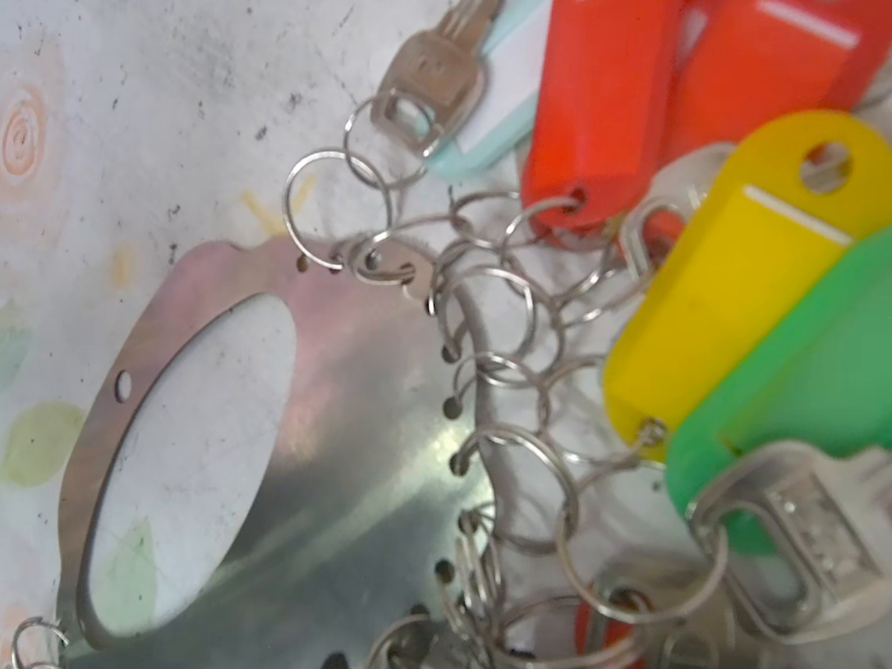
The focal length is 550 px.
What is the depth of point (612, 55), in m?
0.083
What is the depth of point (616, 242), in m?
0.091
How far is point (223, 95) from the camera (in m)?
0.143
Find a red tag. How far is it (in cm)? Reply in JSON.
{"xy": [593, 159], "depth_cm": 8.3}
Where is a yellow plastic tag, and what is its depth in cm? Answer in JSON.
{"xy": [768, 234], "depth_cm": 7.4}
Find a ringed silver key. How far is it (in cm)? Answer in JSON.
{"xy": [845, 511], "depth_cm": 7.4}
